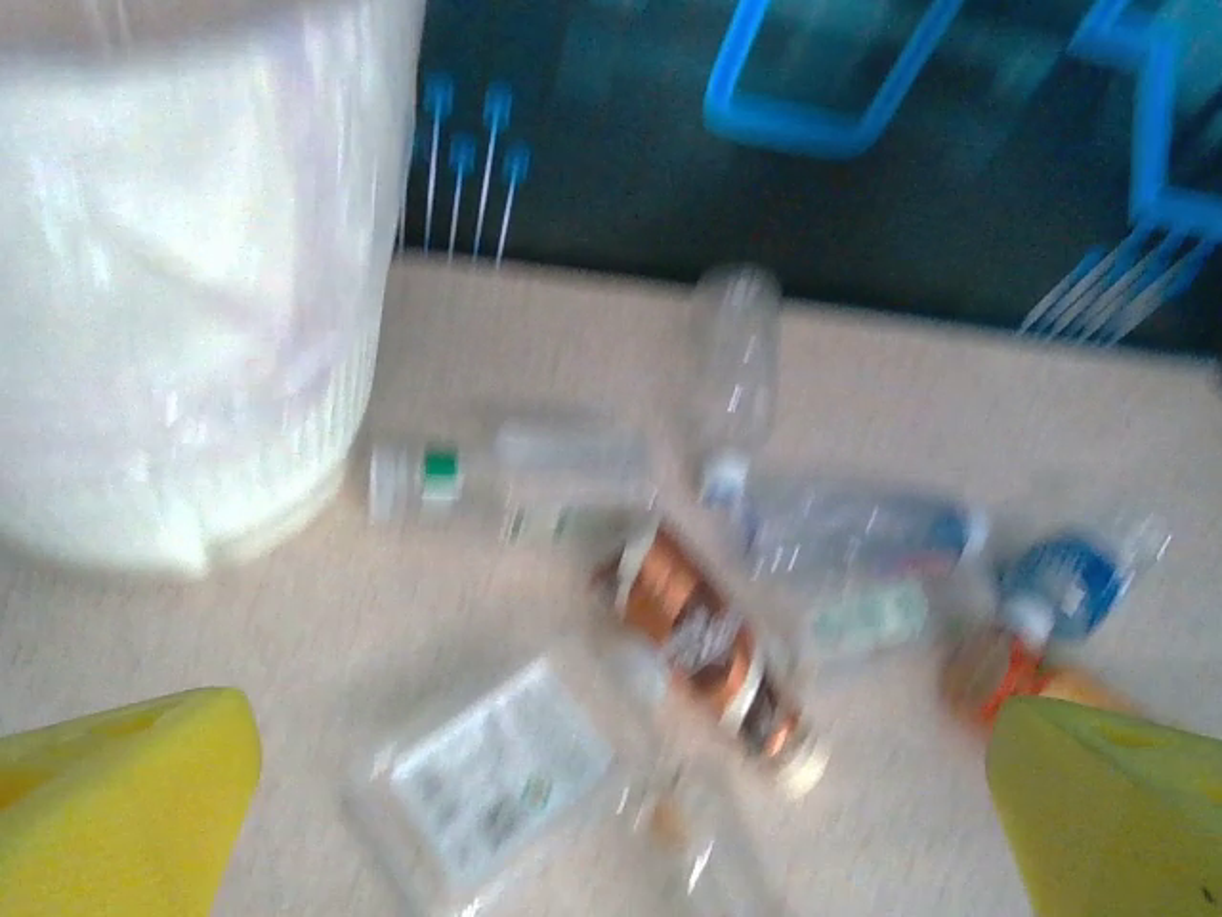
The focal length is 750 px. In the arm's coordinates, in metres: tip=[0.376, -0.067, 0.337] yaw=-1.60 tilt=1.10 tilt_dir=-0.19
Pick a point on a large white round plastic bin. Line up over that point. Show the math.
Large white round plastic bin: pixel (201, 151)
Going straight down, the gripper lands at: (432, 893)
Offset right in the picture: about -0.098 m
Offset up in the picture: about 0.143 m
Picture right, in the arm's axes = (cos(yaw), sin(yaw)) = (cos(-1.60), sin(-1.60)) = (-0.029, -1.000)
Picture up, in the arm's axes = (-sin(yaw), cos(yaw)) = (1.000, -0.029)
Move = offset right * picture right + offset up * picture up = -0.098 * (-0.029, -1.000) + 0.143 * (1.000, -0.029) = (0.146, 0.094) m
Goal = tip + move = (0.376, -0.067) + (0.146, 0.094) = (0.522, 0.027) m
Length of the move = sqrt(0.146^2 + 0.094^2) = 0.174 m
Lined up before the move (within 0.02 m)? 0.174 >= 0.02, so no
